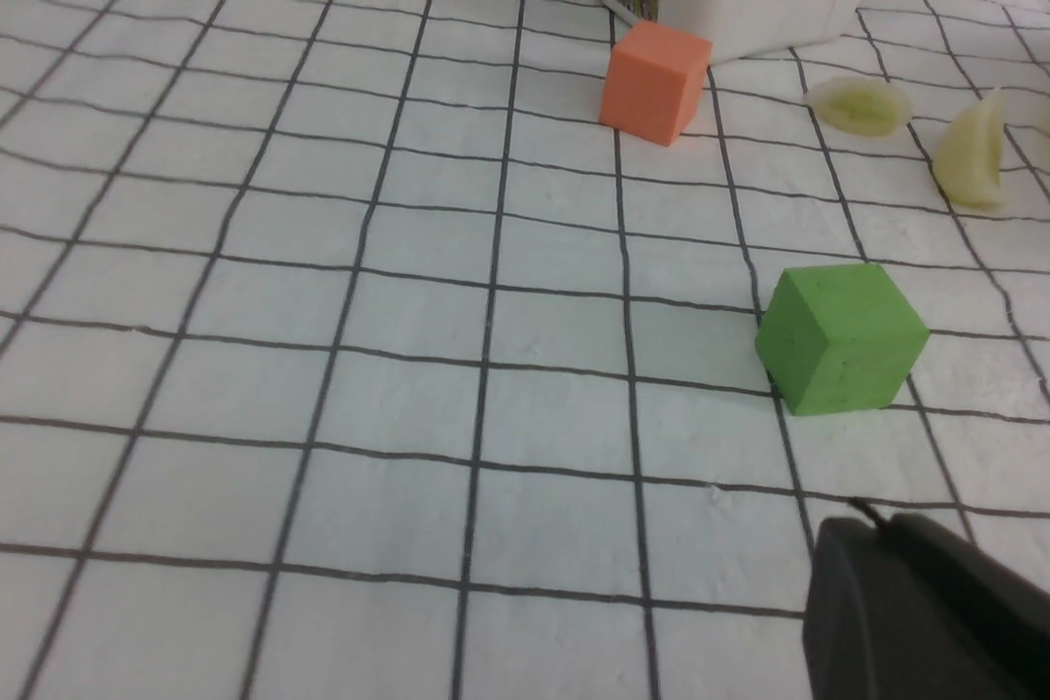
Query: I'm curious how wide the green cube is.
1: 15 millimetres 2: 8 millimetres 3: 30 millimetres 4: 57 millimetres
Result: 4
